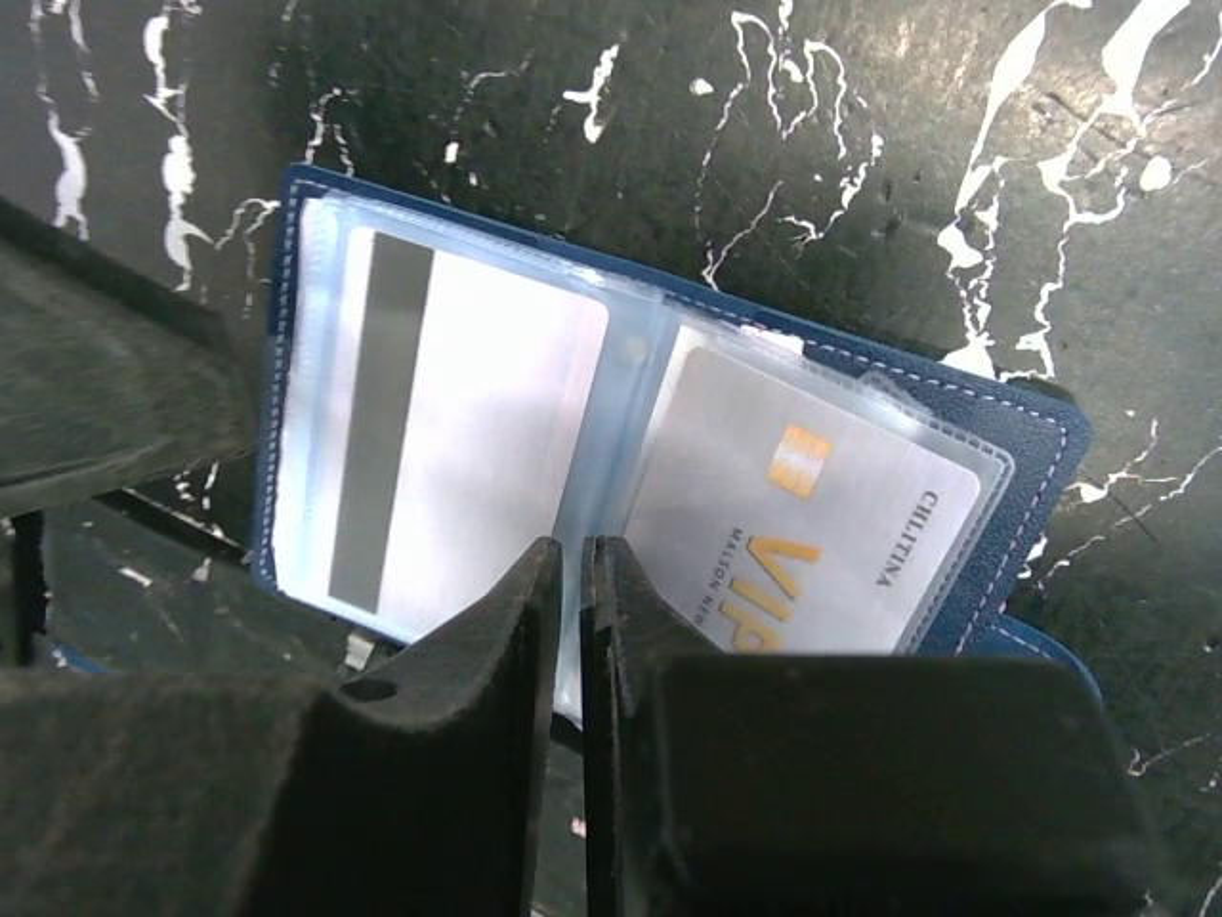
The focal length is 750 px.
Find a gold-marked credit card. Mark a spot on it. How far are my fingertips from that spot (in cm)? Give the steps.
Where the fingertips would meet: pixel (571, 550), depth ≈ 14.9 cm
Gold-marked credit card: pixel (799, 524), depth ≈ 13.3 cm
Ahead = object depth - fingertip depth = 13.3 - 14.9 = -1.6 cm
Right of the fingertips ≈ 4.1 cm
Down from the fingertips ≈ -0.6 cm
Distance = sqrt(ahead^2 + right^2 + down^2) = sqrt((-1.6)^2 + 4.1^2 + (-0.6)^2) = 4.4 cm
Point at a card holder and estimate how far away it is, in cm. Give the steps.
Location: (489, 386)
Edges: (269, 382), (999, 618)
Size in the image = sqrt((999 - 269)^2 + (618 - 382)^2) = 767 px
Physical size ≈ 15.7 cm
Depth = focal length * physical size / size in the image = 750 * 15.7 / 767 = 15.4 cm
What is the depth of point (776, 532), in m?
0.14
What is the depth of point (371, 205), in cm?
14.7
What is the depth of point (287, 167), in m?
0.16
